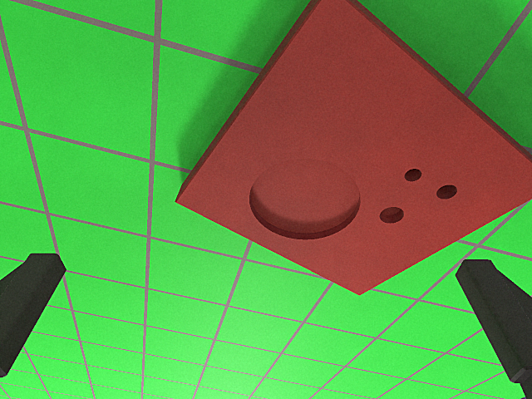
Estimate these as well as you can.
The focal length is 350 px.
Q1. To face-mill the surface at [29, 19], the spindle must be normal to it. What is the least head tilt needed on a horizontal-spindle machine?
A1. 90°.

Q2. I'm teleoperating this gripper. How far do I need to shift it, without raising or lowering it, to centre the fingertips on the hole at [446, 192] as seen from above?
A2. 6.5 centimeters.

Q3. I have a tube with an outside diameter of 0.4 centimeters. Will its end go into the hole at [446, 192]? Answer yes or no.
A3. Yes.

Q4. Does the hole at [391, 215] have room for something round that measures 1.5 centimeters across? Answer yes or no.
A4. No.

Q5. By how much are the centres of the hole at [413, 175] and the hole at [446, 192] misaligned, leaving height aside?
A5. 1.6 centimeters.

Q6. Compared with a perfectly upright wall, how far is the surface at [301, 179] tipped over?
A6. 90°.

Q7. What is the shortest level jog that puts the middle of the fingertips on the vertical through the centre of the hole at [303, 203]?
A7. 2.3 centimeters.

